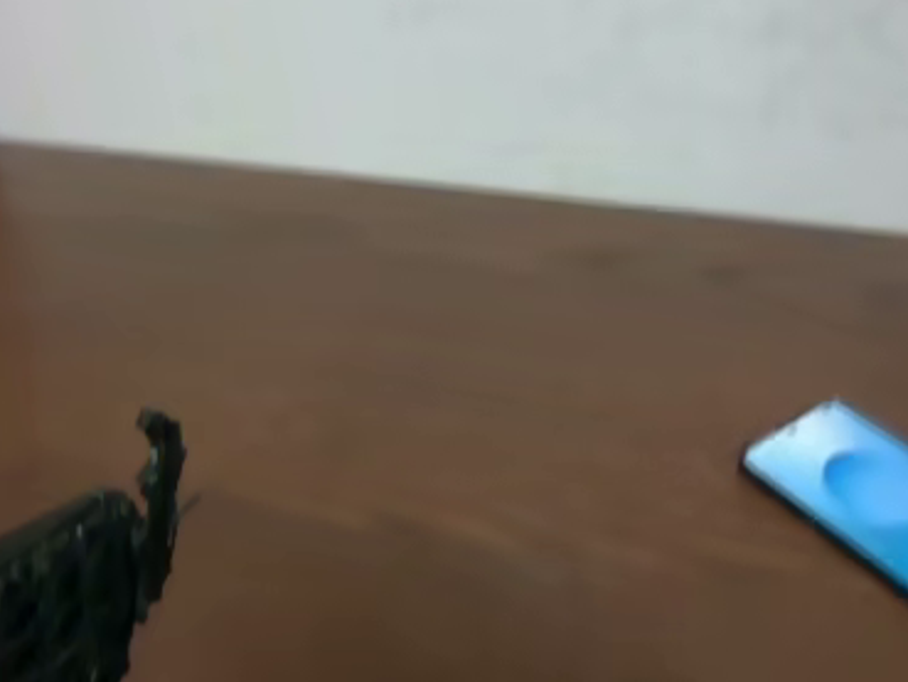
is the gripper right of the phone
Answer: no
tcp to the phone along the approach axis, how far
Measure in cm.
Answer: 21.0
